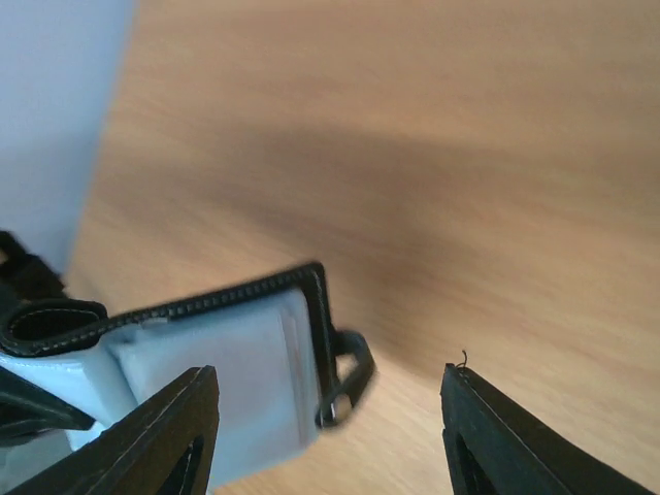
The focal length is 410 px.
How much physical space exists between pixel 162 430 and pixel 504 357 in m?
0.194

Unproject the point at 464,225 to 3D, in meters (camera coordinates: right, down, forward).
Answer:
(0.080, -0.011, 0.237)

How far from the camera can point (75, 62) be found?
642mm

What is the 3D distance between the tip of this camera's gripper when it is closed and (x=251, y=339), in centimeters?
4.9

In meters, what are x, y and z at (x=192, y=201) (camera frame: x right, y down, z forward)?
(-0.142, -0.045, 0.428)

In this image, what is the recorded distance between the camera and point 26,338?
0.486ft

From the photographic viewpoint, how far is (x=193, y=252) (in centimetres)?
41.5

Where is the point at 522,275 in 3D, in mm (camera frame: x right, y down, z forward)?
(103, 17, 213)

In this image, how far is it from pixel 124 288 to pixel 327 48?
1.238 ft

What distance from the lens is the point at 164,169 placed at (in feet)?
1.556

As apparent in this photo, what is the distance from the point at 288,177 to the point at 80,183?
0.541 meters

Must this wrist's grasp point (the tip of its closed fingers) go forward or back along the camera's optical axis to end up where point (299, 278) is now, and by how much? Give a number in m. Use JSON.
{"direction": "forward", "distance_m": 0.051}

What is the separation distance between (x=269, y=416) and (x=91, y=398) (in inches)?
2.34

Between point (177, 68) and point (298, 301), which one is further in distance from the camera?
point (177, 68)

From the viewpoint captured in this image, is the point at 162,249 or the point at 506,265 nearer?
the point at 506,265

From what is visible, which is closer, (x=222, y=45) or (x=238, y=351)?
(x=238, y=351)

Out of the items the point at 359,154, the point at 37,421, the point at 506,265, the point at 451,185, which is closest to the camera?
the point at 37,421

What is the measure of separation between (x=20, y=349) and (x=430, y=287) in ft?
0.654

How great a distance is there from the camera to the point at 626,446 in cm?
17.8

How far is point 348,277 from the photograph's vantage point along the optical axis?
0.286m

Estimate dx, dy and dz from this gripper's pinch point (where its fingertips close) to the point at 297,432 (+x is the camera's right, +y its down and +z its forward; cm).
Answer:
(-1.2, 3.7, 5.6)

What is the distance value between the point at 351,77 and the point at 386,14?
0.162ft

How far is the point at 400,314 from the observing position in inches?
10.09

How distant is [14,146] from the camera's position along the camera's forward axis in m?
0.622

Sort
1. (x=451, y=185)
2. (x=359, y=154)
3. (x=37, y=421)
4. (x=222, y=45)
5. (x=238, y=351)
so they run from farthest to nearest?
(x=222, y=45)
(x=359, y=154)
(x=451, y=185)
(x=37, y=421)
(x=238, y=351)

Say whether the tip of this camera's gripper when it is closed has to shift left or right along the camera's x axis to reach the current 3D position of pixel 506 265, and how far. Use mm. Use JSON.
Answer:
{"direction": "right", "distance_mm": 97}

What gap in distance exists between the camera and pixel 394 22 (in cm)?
28.7
